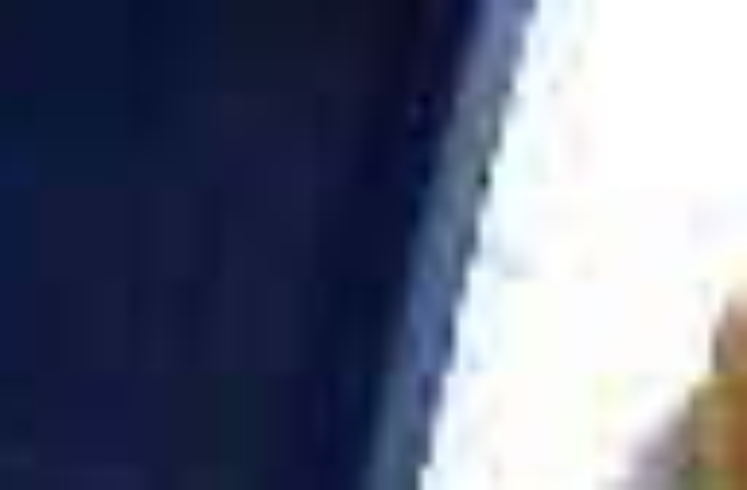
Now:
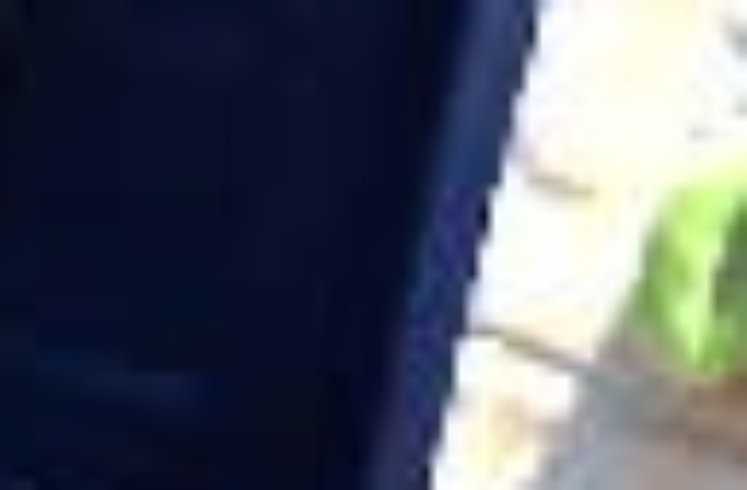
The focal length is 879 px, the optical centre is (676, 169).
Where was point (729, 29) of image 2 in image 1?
[601, 413]
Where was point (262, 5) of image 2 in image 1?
[157, 435]
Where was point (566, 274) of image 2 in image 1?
out of view
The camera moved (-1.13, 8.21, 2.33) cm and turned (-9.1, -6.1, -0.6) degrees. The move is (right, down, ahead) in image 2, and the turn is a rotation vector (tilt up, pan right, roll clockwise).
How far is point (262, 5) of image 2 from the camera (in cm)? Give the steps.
Match in image 1: (157, 435)
Lens distortion: too large to triangulate
Depth by eye ≈ 22.6 cm
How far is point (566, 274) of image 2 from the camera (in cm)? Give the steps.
Match in image 1: out of view, so can't triangulate
Depth by eye ≈ 26.6 cm
